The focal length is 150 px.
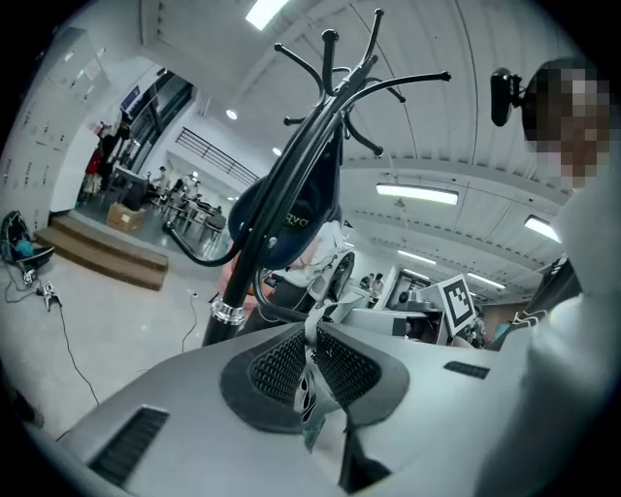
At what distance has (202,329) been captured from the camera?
44.89 inches

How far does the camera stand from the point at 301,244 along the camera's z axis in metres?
0.214

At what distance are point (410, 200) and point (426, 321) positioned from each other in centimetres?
301.4

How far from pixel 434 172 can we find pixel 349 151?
1271 mm

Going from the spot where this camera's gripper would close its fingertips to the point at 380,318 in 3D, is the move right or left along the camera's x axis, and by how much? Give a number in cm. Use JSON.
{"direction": "right", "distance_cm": 7.0}

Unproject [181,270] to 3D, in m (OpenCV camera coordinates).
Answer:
(-1.975, 0.338, 1.853)

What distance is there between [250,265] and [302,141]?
0.198 meters

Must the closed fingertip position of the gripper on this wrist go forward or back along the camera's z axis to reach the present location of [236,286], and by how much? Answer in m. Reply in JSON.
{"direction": "forward", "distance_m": 0.078}

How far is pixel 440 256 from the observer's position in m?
3.601

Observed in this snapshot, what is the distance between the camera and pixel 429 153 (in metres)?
1.326

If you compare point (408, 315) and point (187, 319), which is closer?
point (408, 315)

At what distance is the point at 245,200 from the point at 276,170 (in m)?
0.066

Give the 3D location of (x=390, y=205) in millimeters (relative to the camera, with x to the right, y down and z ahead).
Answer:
(1753, -933, 2842)

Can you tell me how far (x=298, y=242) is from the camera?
21.9cm

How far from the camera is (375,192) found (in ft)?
8.893

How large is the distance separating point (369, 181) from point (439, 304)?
9.310 feet

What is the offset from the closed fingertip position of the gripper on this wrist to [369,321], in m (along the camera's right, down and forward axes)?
(0.058, 0.027, 0.034)

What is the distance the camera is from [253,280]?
18.3 centimetres

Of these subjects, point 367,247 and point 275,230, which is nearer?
point 275,230

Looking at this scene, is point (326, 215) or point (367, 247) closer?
point (326, 215)

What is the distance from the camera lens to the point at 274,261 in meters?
0.214

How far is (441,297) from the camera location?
132 millimetres

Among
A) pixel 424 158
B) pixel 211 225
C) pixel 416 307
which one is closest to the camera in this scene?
pixel 416 307

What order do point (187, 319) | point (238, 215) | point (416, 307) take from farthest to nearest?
point (187, 319)
point (238, 215)
point (416, 307)

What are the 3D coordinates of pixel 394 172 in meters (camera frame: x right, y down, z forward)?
(1.194, -1.068, 1.741)

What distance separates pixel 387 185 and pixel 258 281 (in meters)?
2.280

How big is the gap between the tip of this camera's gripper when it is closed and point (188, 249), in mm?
198
